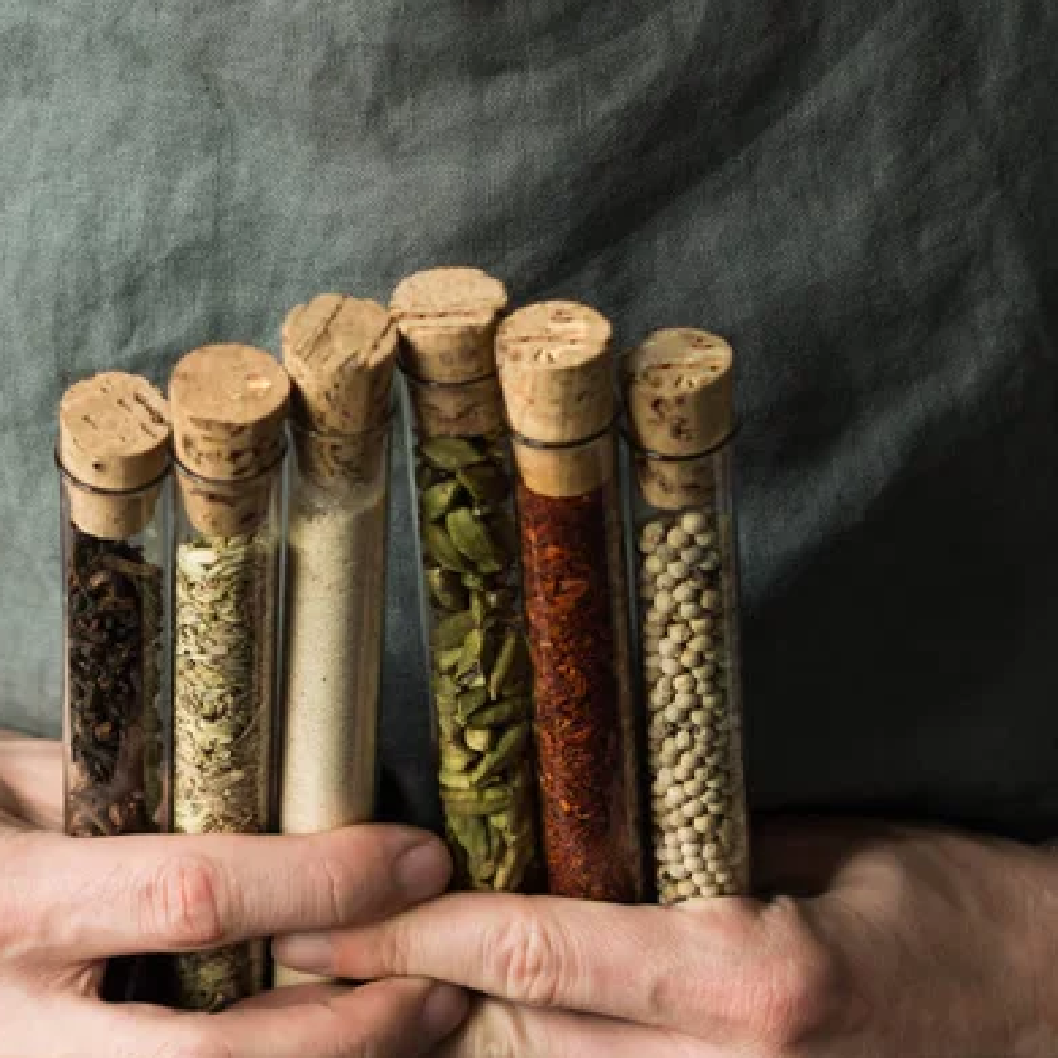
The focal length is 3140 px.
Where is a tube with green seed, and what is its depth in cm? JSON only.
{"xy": [467, 573], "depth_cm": 62.0}
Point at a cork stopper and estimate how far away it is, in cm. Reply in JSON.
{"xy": [560, 397], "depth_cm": 58.4}
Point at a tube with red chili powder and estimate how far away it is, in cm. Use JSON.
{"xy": [573, 595], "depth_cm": 60.7}
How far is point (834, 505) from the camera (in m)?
0.656
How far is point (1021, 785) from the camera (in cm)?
69.2
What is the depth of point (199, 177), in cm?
64.4
